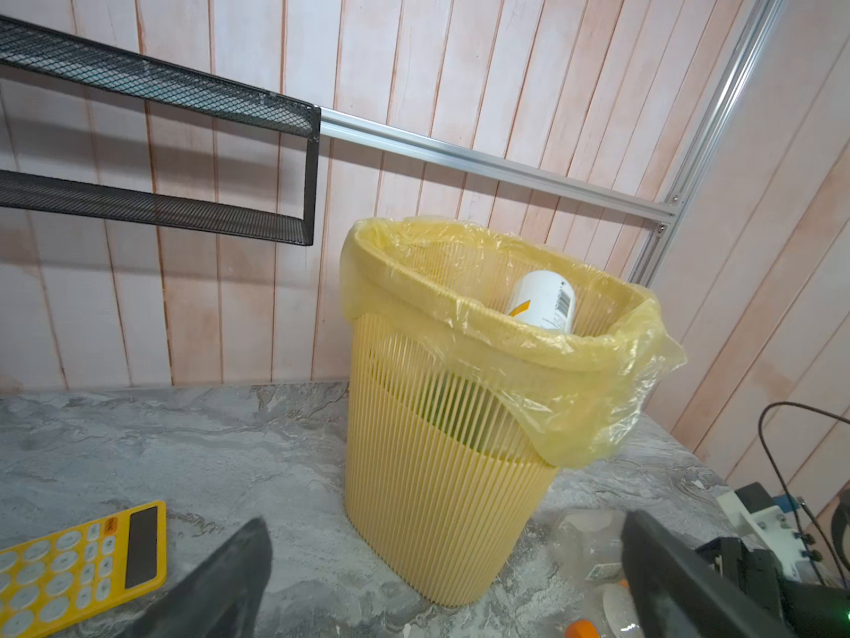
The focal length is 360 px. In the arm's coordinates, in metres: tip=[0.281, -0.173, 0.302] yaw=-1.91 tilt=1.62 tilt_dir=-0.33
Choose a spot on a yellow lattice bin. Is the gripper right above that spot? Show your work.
Yellow lattice bin: pixel (486, 402)
Where the gripper would land: below the picture
Offset right in the picture: about 0.037 m
Offset up in the picture: about 0.132 m
Picture right, in the arm's axes = (cos(yaw), sin(yaw)) = (cos(-1.91), sin(-1.91)) = (-0.333, -0.943)
Picture up, in the arm's axes = (-sin(yaw), cos(yaw)) = (0.943, -0.333)
Move = offset right * picture right + offset up * picture up = 0.037 * (-0.333, -0.943) + 0.132 * (0.943, -0.333) = (0.112, -0.079) m
Goal = tip + move = (0.281, -0.173) + (0.112, -0.079) = (0.393, -0.252) m
Distance to move = sqrt(0.112^2 + (-0.079)^2) = 0.137 m
Lined up (within 0.02 m)? 0.137 >= 0.02, so no
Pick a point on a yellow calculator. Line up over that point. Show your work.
Yellow calculator: pixel (79, 556)
Where the gripper would land: below the picture
Offset right in the picture: about -0.264 m
Offset up in the picture: about 0.138 m
Picture right, in the arm's axes = (cos(yaw), sin(yaw)) = (cos(-1.91), sin(-1.91)) = (-0.333, -0.943)
Picture up, in the arm's axes = (-sin(yaw), cos(yaw)) = (0.943, -0.333)
Move = offset right * picture right + offset up * picture up = -0.264 * (-0.333, -0.943) + 0.138 * (0.943, -0.333) = (0.218, 0.203) m
Goal = tip + move = (0.281, -0.173) + (0.218, 0.203) = (0.499, 0.030) m
Distance to move = sqrt(0.218^2 + 0.203^2) = 0.298 m
Already lined up (within 0.02 m)? 0.298 >= 0.02, so no
